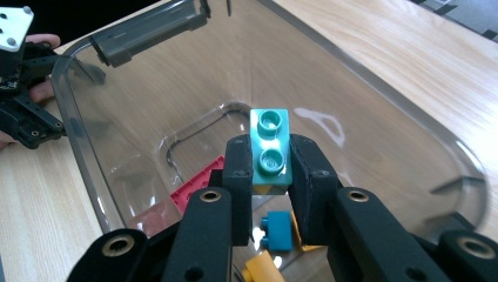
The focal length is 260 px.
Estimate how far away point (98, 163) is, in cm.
13.2
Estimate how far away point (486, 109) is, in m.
0.282
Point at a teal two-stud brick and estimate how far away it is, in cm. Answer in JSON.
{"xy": [270, 148], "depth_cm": 9.6}
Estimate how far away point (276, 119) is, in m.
0.112
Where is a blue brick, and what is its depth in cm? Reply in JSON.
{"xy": [278, 229], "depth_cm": 21.3}
